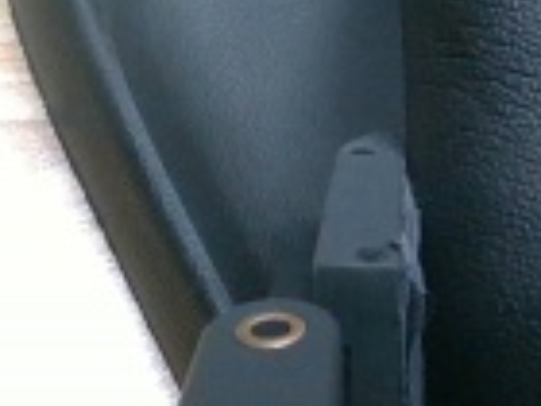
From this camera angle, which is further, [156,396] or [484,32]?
[156,396]

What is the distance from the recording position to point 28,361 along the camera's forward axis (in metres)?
0.125

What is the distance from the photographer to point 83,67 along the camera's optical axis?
4.24 inches

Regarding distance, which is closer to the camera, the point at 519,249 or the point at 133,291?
the point at 519,249

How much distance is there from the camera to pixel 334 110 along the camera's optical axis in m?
0.129

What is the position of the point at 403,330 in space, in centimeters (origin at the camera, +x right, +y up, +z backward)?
(1.3, -1.2, -7.7)

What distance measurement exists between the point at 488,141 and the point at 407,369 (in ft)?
0.081

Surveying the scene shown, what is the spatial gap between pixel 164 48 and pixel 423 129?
51 millimetres

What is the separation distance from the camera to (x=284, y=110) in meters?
0.128

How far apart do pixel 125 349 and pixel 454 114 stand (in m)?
0.063

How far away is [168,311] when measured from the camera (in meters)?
0.112

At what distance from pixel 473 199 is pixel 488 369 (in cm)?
1.7

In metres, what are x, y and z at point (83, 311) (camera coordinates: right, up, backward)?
(-0.026, -0.016, -0.128)

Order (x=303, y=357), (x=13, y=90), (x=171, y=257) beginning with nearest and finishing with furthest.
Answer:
(x=303, y=357) → (x=171, y=257) → (x=13, y=90)

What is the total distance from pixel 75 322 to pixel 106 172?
2.9cm

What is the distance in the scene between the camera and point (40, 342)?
126 mm

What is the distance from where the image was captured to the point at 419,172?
0.289 ft

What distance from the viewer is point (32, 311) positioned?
127 millimetres

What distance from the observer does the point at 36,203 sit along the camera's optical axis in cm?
13.2

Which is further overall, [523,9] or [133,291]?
[133,291]

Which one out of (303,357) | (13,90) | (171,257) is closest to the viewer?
(303,357)

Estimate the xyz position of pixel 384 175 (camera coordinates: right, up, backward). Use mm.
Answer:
(13, 3, -90)
